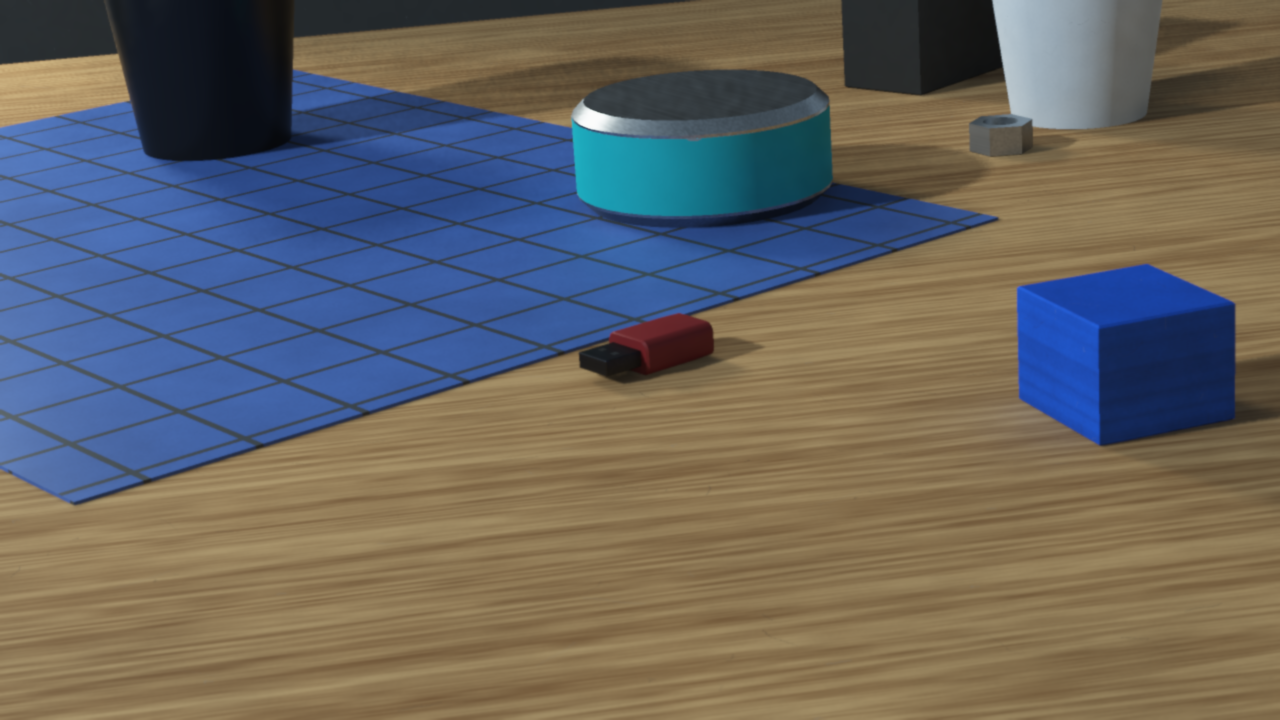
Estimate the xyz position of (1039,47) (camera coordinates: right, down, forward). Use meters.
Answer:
(0.141, -0.111, 0.922)

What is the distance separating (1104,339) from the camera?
0.612 meters

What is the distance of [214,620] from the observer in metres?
0.554

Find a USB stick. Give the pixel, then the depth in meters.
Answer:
(651, 346), 0.690 meters

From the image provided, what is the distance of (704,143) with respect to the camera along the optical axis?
0.818 m

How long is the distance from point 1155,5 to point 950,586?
0.432 metres

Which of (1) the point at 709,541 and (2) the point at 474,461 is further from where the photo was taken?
(2) the point at 474,461

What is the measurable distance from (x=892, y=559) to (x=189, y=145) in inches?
18.75

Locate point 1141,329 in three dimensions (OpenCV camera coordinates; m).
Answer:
(0.118, -0.007, 0.615)

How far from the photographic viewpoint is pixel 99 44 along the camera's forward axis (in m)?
1.307

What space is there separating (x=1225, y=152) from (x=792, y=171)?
0.522 ft

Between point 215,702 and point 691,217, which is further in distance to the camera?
point 691,217

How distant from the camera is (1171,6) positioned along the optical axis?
3.733ft

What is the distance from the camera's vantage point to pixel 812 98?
33.16 inches

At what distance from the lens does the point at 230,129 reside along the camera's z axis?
0.964 metres

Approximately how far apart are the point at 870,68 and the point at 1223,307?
1.328 feet

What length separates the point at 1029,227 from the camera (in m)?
0.809

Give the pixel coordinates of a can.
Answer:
[702,148]
